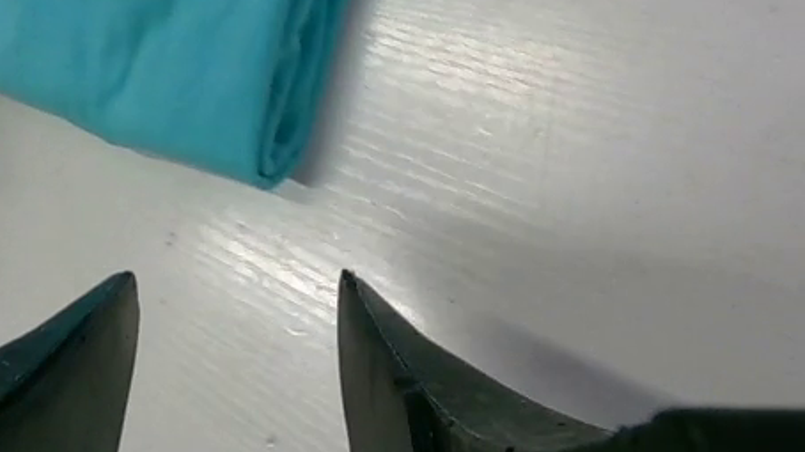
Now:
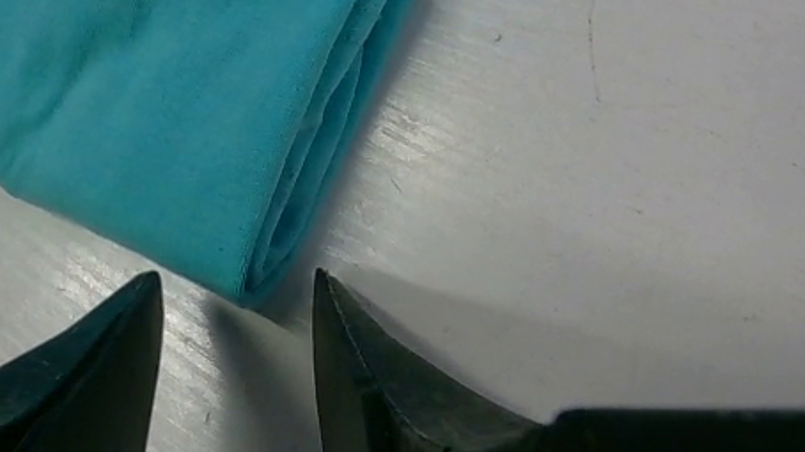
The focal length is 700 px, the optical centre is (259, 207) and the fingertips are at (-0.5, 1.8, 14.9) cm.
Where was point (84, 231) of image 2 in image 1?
[163, 163]
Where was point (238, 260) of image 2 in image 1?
[250, 155]
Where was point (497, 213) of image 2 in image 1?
[436, 92]
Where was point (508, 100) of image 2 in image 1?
[435, 6]
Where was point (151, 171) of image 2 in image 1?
[189, 105]
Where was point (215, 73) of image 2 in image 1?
[219, 29]
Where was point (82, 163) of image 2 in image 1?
[147, 110]
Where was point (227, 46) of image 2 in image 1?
[224, 9]
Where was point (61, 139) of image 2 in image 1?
[132, 96]
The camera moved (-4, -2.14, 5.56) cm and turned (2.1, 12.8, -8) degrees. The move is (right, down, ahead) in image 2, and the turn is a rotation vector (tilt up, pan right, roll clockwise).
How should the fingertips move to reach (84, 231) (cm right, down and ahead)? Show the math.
Match in image 1: (163, 163)
Lens distortion: small
With the camera's turn undone = (163, 163) rotated by (-2.1, -12.8, 8) degrees = (3, 162)
Disparity in x = 3 − 84 = -81 px
Pixels from centre = 3 − 259 = -256 px
Depth = (focal length × move right − pixels from centre × move ahead) / disparity = (700 × (-4) − (-256) × 5.56) / (-81) = (-2800 − (-1423.36)) / (-81) = -1376.64 / (-81) = 17.0 cm
Right of the camera = (x − centre x) × depth / focal length = (84 − 259) × 17.0 / 700 = -4.2 cm
Down from the camera = (y − centre y) × depth / focal length = (231 − 207) × 17.0 / 700 = 0.6 cm
Offset = (right, down, depth) − fingertips = (-4.2, 0.6, 17.0) − (-0.5, 1.8, 14.9) = (-3.7, -1.2, 2.1) cm
Would closing now pinch that exact spot? no
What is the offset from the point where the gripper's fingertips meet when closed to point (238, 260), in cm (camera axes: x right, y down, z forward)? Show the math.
Match in image 1: (250, 155)
Lens distortion: small
With the camera's turn undone = (250, 155) rotated by (-2.1, -12.8, 8) degrees = (97, 168)
Disparity in x = 97 − 238 = -141 px
Pixels from centre = 97 − 259 = -162 px
Depth = (focal length × move right − pixels from centre × move ahead) / disparity = (700 × (-4) − (-162) × 5.56) / (-141) = (-2800 − (-900.72)) / (-141) = -1899.28 / (-141) = 13.5 cm
Right of the camera = (x − centre x) × depth / focal length = (238 − 259) × 13.5 / 700 = -0.4 cm
Down from the camera = (y − centre y) × depth / focal length = (260 − 207) × 13.5 / 700 = 1.0 cm
Offset = (right, down, depth) − fingertips = (-0.4, 1.0, 13.5) − (-0.5, 1.8, 14.9) = (0.1, -0.8, -1.4) cm
Would closing now pinch that exact spot? maybe
